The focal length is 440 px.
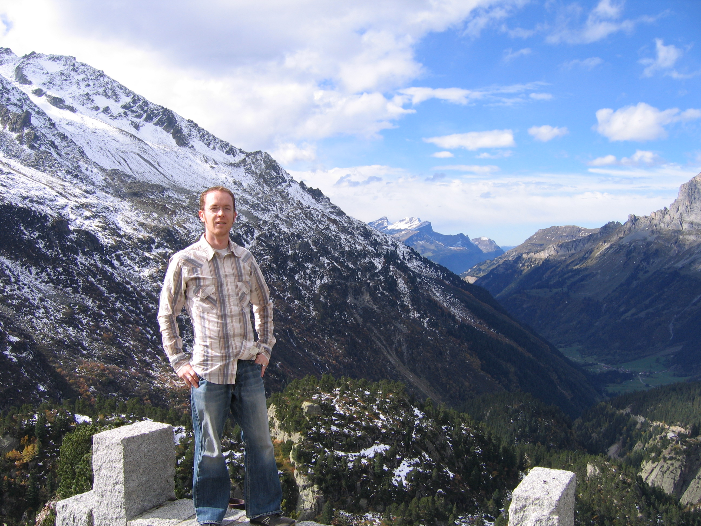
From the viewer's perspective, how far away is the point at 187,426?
95.0ft

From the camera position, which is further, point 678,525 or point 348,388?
point 678,525

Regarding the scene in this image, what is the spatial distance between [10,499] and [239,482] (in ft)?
29.5

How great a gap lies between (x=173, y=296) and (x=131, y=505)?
13.5 feet

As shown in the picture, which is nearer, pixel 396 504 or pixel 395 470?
pixel 396 504

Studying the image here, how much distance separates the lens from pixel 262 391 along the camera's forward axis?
27.1 feet

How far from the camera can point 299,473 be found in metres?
28.4

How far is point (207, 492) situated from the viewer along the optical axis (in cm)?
792

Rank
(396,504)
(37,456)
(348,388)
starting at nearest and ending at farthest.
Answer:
1. (37,456)
2. (396,504)
3. (348,388)

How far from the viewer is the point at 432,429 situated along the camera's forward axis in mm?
45406

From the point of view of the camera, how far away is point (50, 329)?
74.2 m

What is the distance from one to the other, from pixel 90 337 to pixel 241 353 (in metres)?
84.2

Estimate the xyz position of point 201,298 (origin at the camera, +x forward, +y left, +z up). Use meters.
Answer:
(7.74, 2.60, -0.61)

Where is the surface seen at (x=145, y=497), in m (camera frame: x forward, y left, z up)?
(8.50, 3.93, -4.48)

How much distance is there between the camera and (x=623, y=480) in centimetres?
6962

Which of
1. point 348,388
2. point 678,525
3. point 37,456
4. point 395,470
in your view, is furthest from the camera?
point 678,525

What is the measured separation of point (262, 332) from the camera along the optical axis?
8492 millimetres

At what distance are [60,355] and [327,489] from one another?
61826mm

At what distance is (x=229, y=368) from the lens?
772cm

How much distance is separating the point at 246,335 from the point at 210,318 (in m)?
0.70

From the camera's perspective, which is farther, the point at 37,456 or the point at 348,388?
the point at 348,388

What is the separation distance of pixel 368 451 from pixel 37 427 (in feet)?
73.9

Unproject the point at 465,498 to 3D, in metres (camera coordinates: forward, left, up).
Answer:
(39.78, -10.34, -21.10)
